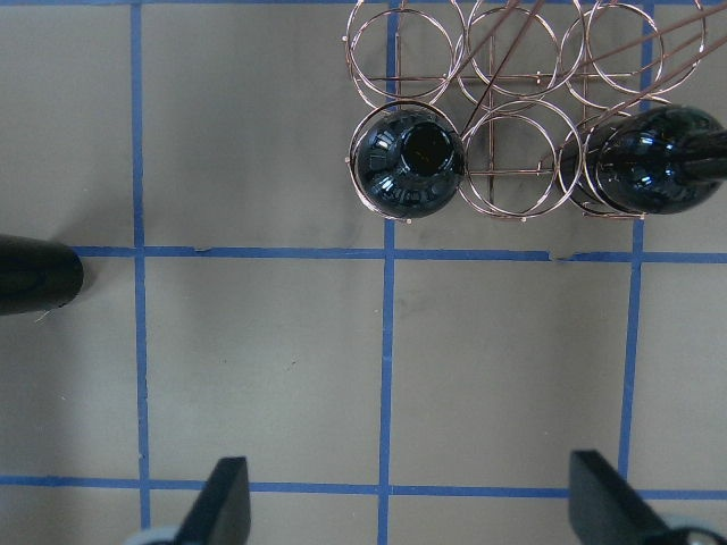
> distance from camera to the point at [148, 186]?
20.1 inches.
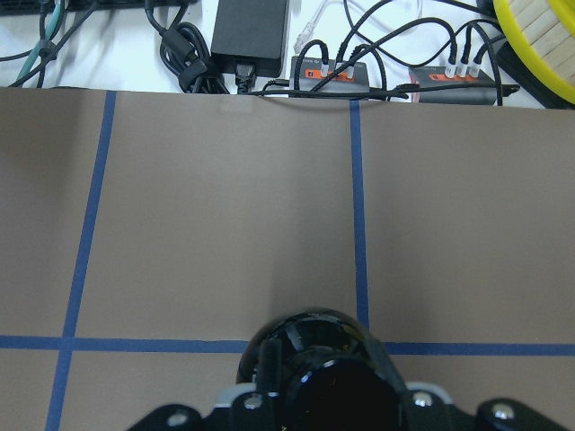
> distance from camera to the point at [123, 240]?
14.2 inches.
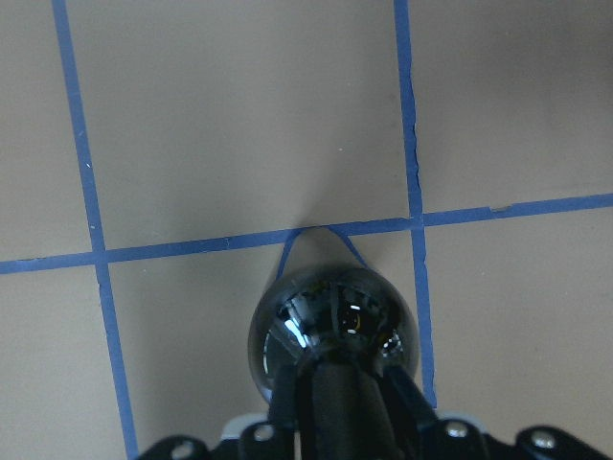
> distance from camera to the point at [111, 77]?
12.7 inches.
